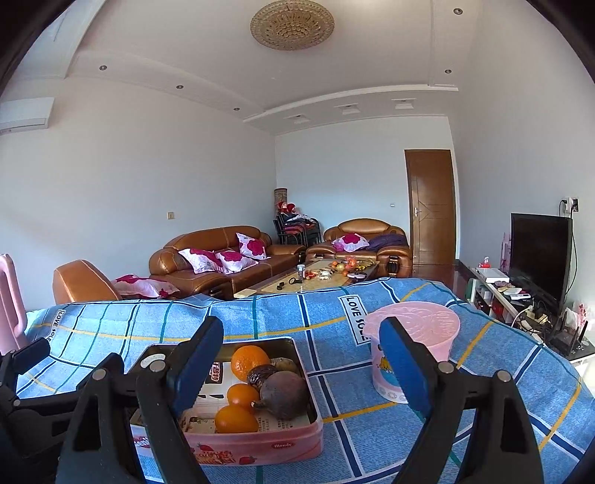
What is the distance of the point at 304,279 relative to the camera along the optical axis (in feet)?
5.908

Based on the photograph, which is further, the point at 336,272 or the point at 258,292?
the point at 336,272

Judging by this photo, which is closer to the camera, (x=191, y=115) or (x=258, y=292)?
(x=258, y=292)

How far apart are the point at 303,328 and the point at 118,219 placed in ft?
8.232

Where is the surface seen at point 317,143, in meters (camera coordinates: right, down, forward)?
(0.345, -2.232, 4.152)

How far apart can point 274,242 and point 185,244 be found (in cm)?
199.2

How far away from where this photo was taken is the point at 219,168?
3.183 meters

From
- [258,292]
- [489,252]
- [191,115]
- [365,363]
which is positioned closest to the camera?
[365,363]

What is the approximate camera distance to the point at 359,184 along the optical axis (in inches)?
156.42

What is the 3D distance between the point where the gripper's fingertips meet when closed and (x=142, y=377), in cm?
9.1

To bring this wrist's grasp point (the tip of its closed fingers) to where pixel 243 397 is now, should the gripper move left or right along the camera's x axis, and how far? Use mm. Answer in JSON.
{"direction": "left", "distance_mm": 56}

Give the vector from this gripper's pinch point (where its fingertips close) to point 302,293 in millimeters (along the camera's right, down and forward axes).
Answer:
(3, 27, 254)

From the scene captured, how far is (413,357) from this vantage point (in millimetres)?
77

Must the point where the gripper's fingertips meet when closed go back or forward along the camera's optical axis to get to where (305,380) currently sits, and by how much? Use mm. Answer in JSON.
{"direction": "forward", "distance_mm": 66}

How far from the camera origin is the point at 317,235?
4.206 m

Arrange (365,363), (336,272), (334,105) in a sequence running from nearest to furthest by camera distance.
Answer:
(365,363) < (336,272) < (334,105)

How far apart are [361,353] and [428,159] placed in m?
4.272

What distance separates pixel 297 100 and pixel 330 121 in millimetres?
944

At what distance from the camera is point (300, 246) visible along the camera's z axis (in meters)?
3.644

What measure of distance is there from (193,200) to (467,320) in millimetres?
3161

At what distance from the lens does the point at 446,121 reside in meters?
3.065

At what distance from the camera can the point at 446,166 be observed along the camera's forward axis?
10.760 ft

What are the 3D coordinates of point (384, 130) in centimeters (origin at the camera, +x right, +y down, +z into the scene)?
(157.8, -236.1, 360.5)

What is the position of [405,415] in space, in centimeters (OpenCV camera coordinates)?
(10.5, 15.9, 17.0)

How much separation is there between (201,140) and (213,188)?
0.774 m

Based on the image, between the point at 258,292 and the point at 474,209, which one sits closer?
the point at 258,292

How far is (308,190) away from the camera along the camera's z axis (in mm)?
4360
